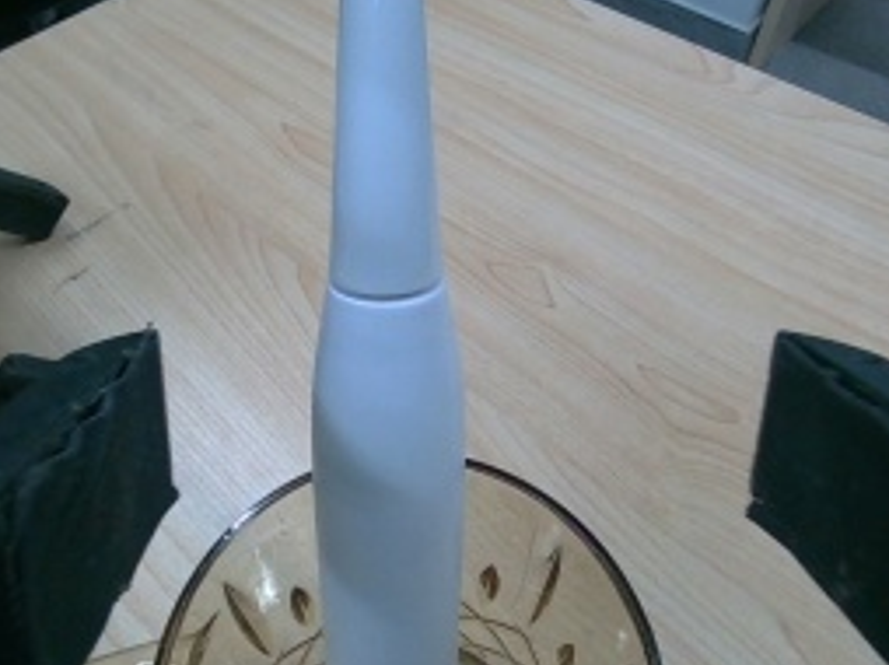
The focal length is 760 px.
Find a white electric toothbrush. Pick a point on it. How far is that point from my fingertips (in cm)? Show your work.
Where the fingertips would meet: pixel (457, 380), depth ≈ 11.2 cm
White electric toothbrush: pixel (386, 390), depth ≈ 10.2 cm
Forward = object depth - fingertip depth = 10.2 - 11.2 = -1.0 cm
Right of the fingertips ≈ -1.0 cm
Down from the fingertips ≈ 0.1 cm
Total distance = √(forward² + right² + down²) = √((-1.0)² + (-1.0)² + 0.1²) = 1.4 cm
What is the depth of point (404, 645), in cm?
12.4
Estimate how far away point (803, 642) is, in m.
0.208
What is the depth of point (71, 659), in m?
0.071
